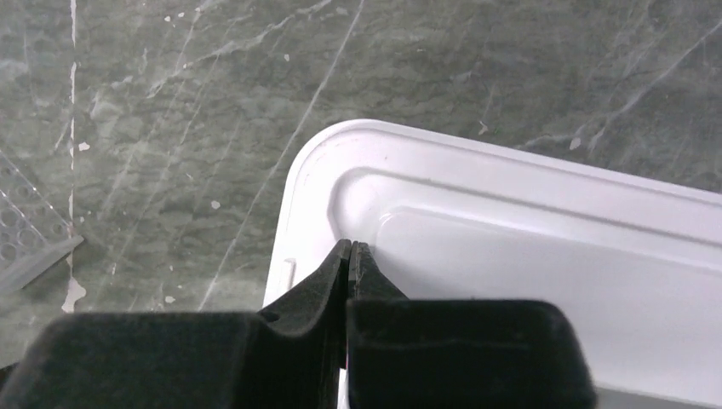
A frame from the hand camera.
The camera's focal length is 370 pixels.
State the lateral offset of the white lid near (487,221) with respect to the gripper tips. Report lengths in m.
right: 0.060 m
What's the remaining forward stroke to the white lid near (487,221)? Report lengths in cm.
2.0 cm
